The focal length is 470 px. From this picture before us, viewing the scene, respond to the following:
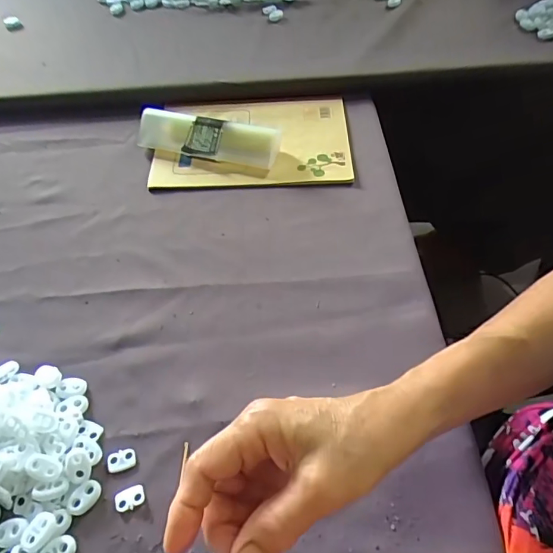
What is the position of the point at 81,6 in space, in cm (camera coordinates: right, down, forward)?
(-29.4, -40.7, 71.4)

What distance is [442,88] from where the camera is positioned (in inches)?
21.27

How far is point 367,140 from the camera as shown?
510mm

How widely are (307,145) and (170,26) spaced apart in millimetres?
308

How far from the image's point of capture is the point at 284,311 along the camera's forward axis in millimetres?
385

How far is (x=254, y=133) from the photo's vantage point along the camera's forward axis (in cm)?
49.6

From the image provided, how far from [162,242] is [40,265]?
0.367 ft

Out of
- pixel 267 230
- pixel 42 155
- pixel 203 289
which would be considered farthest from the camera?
pixel 42 155

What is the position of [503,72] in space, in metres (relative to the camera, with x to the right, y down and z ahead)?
(0.266, -0.238, 0.553)

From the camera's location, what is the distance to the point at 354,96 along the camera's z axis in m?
0.565

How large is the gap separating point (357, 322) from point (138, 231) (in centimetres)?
22.2

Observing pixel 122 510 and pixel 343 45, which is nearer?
pixel 122 510

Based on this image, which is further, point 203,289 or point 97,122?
point 97,122

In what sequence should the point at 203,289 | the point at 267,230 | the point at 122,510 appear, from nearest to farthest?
the point at 122,510 < the point at 203,289 < the point at 267,230

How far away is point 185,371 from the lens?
1.179 ft

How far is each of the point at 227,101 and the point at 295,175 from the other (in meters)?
0.163

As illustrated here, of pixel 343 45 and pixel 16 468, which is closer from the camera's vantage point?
pixel 16 468

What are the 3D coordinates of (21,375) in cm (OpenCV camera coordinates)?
(-19.2, 7.5, 35.7)

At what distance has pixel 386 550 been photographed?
0.282 metres

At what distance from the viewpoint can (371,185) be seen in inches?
18.24

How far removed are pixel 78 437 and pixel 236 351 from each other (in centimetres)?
12.4

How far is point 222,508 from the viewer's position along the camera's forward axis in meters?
0.240

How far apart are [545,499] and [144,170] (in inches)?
17.61
